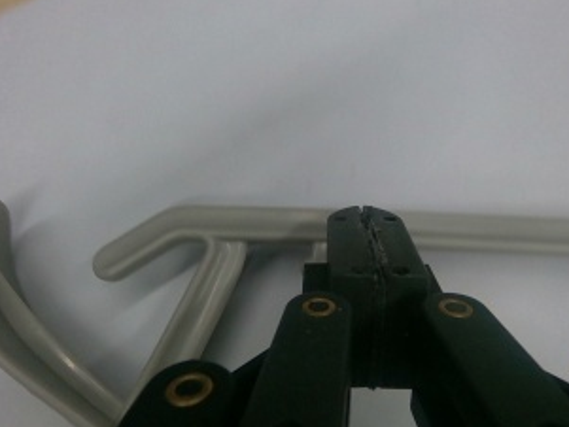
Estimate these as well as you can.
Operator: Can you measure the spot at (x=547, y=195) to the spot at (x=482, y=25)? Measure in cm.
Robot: 7.2 centimetres.
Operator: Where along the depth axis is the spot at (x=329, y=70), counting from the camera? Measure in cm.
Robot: 14.8 centimetres.
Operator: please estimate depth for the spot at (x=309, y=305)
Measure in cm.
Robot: 7.5 centimetres.
